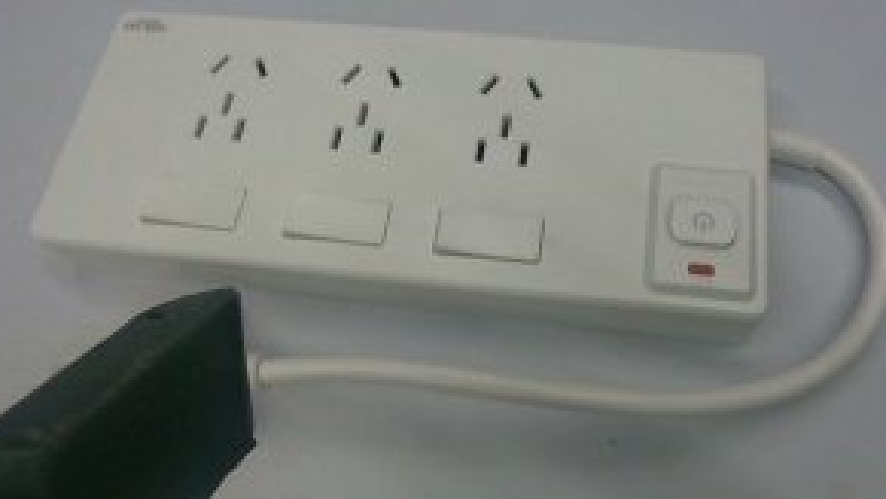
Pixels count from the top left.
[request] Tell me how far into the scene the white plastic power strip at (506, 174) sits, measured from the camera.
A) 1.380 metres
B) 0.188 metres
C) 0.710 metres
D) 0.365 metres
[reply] B) 0.188 metres
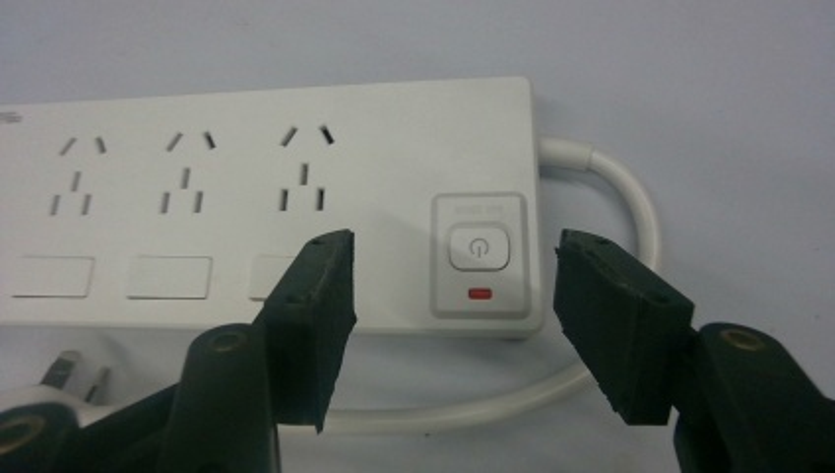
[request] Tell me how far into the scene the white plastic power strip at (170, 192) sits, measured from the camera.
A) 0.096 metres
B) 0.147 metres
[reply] B) 0.147 metres
